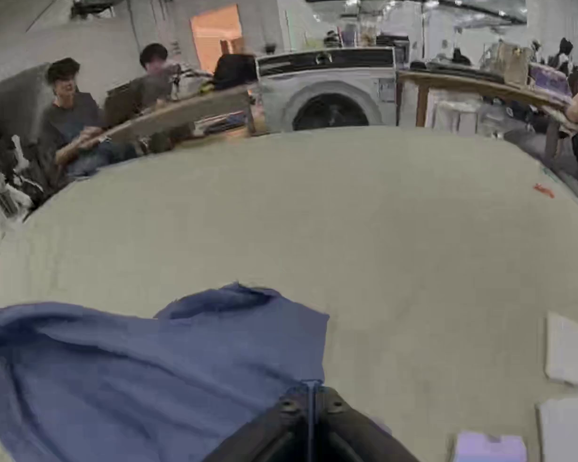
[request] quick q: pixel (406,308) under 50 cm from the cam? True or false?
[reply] True.
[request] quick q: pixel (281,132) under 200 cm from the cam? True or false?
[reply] True.
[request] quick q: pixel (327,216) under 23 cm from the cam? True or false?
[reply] False.
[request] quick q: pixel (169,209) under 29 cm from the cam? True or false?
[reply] False.
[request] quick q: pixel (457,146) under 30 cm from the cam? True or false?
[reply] False.
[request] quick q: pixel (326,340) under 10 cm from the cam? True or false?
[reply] False.
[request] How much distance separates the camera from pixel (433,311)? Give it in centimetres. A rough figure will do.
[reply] 25
